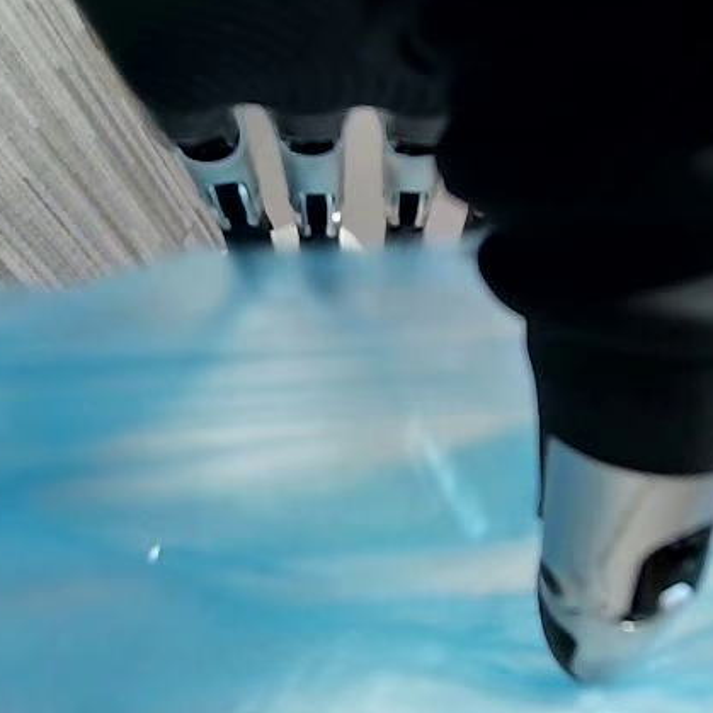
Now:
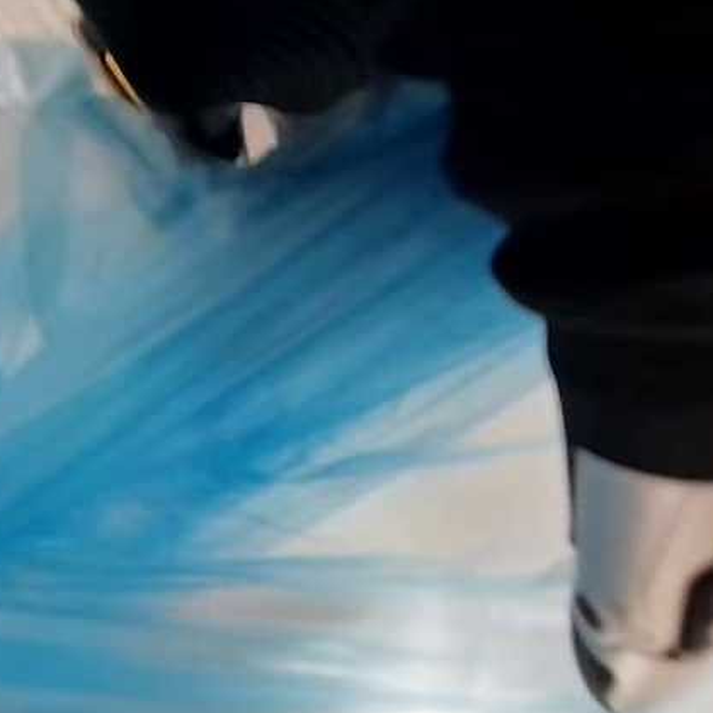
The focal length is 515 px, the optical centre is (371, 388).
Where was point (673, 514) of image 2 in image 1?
on the gripper
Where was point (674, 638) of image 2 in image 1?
on the gripper
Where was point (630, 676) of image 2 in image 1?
on the gripper
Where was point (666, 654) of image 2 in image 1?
on the gripper
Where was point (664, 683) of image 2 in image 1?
on the gripper
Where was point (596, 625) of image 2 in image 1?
on the gripper
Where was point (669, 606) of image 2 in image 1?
on the gripper
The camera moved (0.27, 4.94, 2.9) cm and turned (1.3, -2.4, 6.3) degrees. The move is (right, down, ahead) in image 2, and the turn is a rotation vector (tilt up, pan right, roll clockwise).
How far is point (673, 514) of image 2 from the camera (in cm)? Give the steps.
Same point in image 1: it moves with the camera, so can't triangulate
Depth by eye ≈ 6.0 cm
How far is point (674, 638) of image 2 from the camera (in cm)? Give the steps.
Same point in image 1: it moves with the camera, so can't triangulate
Depth by eye ≈ 7.3 cm
